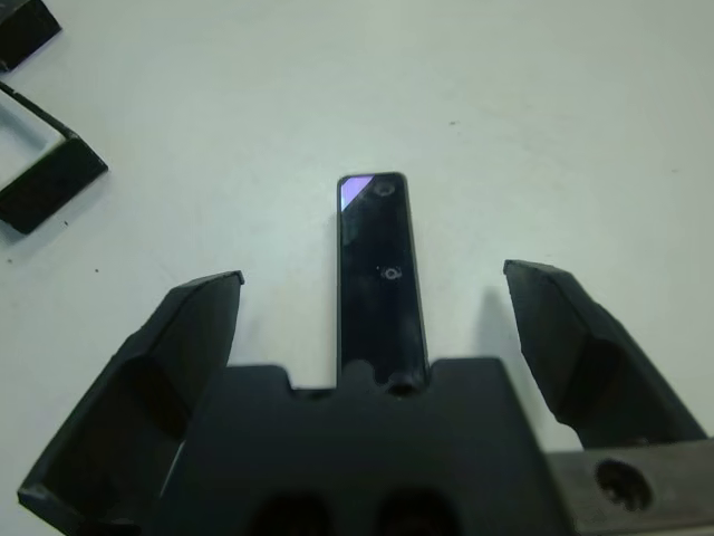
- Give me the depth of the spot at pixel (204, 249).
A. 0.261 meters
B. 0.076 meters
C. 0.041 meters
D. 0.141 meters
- D
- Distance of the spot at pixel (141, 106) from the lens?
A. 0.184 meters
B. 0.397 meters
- A
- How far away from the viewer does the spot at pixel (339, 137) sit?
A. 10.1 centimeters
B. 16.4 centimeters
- B
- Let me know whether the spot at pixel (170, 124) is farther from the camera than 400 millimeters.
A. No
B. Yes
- A
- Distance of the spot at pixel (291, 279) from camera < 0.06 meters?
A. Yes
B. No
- B
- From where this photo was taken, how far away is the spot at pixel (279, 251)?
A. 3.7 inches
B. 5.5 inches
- B
